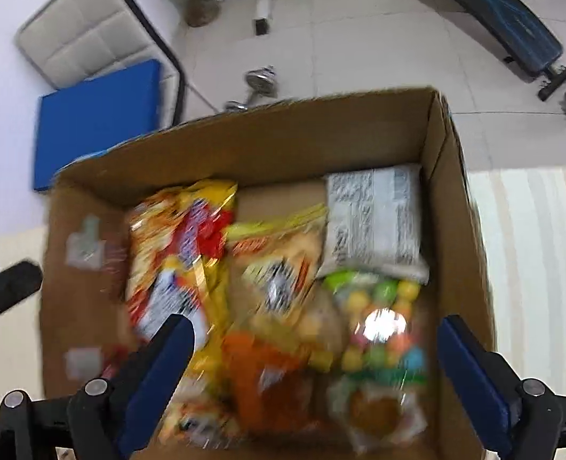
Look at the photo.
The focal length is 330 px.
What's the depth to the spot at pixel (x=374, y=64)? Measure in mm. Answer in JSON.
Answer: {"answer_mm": 1110}
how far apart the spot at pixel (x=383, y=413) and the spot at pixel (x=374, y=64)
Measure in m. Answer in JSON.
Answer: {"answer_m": 1.216}
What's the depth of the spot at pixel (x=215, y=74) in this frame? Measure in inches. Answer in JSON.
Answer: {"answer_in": 52.3}
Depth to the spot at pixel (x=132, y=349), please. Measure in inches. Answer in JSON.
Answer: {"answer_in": 12.2}
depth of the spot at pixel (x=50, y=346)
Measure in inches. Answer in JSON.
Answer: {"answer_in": 9.2}
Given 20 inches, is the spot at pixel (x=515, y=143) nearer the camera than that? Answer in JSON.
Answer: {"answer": false}
